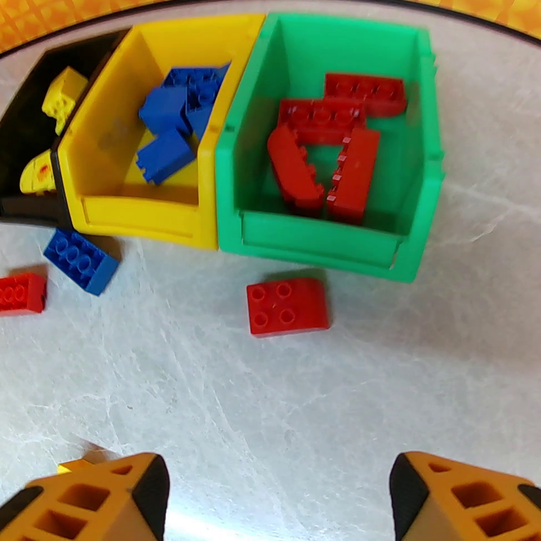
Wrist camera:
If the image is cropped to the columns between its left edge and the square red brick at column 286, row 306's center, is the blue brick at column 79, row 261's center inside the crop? yes
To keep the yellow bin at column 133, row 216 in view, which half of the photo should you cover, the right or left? right
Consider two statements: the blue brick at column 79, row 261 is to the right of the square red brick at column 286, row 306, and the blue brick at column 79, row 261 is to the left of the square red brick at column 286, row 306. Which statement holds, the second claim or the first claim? the second claim
